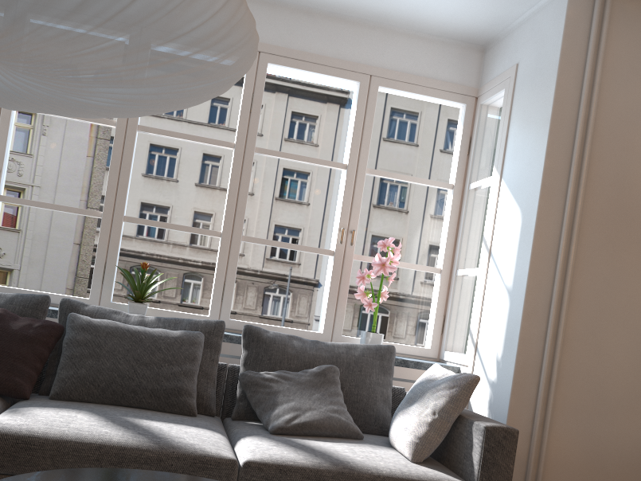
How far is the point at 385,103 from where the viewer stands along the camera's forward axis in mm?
55702

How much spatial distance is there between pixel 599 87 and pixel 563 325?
1.18 meters

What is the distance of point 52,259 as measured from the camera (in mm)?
56843

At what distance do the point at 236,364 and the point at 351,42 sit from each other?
81.3 inches

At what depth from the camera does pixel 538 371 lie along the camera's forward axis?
11.4 ft

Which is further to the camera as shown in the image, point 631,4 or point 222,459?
point 631,4

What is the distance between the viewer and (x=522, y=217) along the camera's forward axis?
3.66m

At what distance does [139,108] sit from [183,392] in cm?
161

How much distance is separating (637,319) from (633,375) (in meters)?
0.28

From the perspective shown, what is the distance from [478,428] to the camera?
2842mm

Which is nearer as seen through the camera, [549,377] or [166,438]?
[166,438]

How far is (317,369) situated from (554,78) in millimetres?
1853

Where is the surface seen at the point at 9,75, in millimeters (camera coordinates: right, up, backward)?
(-783, 415, -1780)

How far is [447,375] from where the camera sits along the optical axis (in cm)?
318

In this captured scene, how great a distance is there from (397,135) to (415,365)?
52378 millimetres

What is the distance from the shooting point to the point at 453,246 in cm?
443

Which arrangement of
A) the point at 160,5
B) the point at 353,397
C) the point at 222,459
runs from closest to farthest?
the point at 160,5 → the point at 222,459 → the point at 353,397

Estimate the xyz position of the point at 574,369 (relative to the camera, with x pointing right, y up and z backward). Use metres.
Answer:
(1.26, -0.64, -3.51)

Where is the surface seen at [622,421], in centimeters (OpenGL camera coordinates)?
(152, -91, -354)

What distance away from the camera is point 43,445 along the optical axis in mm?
2425

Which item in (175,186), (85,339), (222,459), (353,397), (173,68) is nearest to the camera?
(173,68)

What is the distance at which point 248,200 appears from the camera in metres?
58.5

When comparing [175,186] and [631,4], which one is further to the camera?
[175,186]
